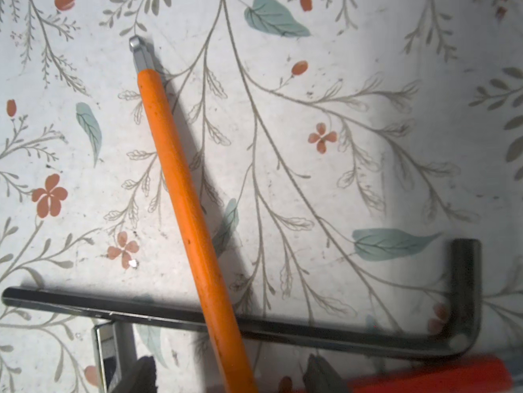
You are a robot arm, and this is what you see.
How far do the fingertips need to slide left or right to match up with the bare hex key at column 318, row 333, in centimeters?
right: 3.7
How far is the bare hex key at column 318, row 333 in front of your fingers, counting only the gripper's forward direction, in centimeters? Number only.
1.7
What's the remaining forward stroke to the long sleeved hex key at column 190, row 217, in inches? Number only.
1.4
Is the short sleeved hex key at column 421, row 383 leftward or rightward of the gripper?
right
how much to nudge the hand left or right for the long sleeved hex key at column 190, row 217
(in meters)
left: 0.015
